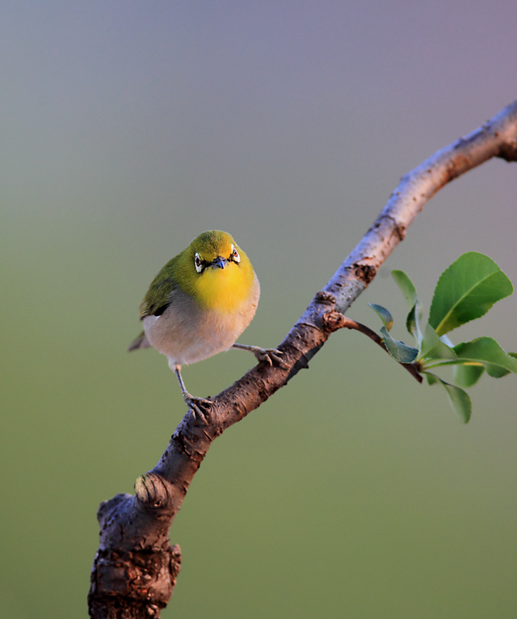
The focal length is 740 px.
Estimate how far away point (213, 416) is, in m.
0.309
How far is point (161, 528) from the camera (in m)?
0.313
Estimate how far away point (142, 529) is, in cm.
31.2
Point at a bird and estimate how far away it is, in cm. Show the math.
Pixel: (202, 306)
Endpoints: (184, 400), (226, 232)
Apparent span = sqrt((226 - 184)**2 + (400 - 232)**2) = 173 px
Real span ~ 7.9 cm
Distance from the camera = focal length * real span / apparent span = 740 * 7.9 / 173 = 33.8 cm
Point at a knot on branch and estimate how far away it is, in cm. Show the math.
Pixel: (153, 490)
Endpoints: (138, 477), (168, 504)
Apparent span = sqrt((168 - 138)**2 + (504 - 477)**2) = 40 px
Real span ~ 1.6 cm
Distance from the camera = focal length * real span / apparent span = 740 * 1.6 / 40 = 29.6 cm
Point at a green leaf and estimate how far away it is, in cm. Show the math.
Pixel: (467, 292)
Endpoints: (430, 324), (496, 264)
Apparent span = sqrt((496 - 430)**2 + (324 - 264)**2) = 89 px
Real span ~ 4.0 cm
Distance from the camera = focal length * real span / apparent span = 740 * 4.0 / 89 = 33.3 cm
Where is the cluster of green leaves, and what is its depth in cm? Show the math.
Pixel: (447, 316)
Endpoints: (460, 256), (460, 419)
Apparent span = 419 - 256 = 163 px
Real span ~ 7.3 cm
Distance from the camera = focal length * real span / apparent span = 740 * 7.3 / 163 = 33.1 cm
